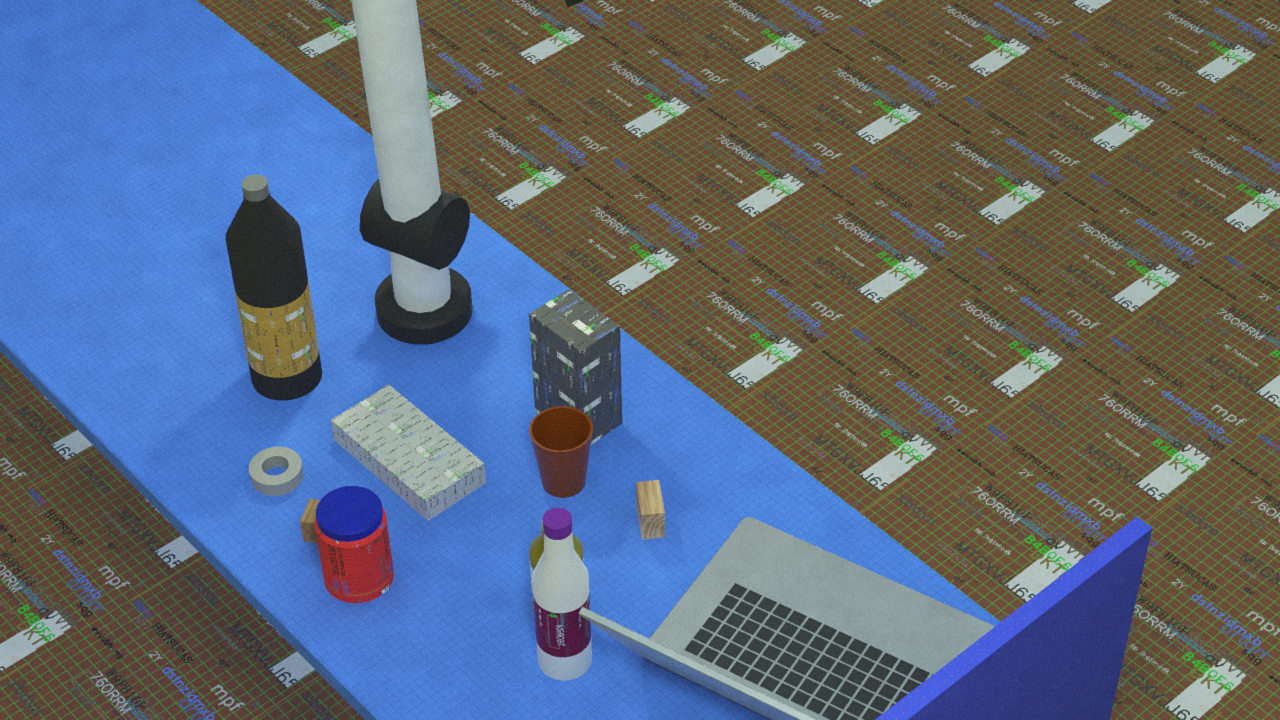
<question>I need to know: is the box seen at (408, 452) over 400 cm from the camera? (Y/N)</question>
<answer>N</answer>
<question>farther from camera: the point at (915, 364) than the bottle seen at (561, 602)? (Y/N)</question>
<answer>Y</answer>
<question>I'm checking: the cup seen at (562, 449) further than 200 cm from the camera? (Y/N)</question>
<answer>Y</answer>
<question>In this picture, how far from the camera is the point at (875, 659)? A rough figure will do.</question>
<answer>246 cm</answer>
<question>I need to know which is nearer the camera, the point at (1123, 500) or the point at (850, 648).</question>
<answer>the point at (850, 648)</answer>
